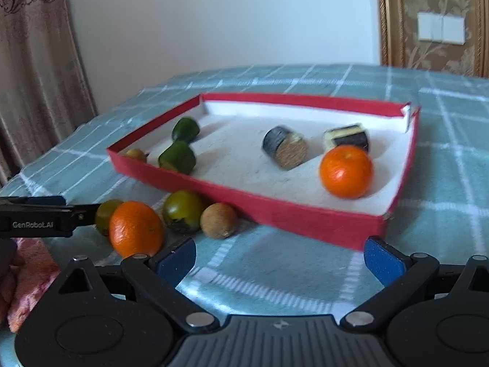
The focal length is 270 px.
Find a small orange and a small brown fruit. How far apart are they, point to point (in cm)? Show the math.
Small orange: pixel (346, 169), depth ≈ 19.6 cm
Small brown fruit: pixel (219, 221), depth ≈ 18.5 cm
Gap in the image plane ≈ 9.8 cm
Depth gap = 19.6 − 18.5 = 1.1 cm
Straight-line distance = √(gap in the image plane² + depth gap²) = √(9.8² + 1.1²) = 9.9 cm
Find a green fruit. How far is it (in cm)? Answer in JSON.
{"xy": [183, 208], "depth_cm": 19.0}
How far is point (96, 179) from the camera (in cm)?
29.8
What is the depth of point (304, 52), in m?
0.86
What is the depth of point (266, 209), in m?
0.18
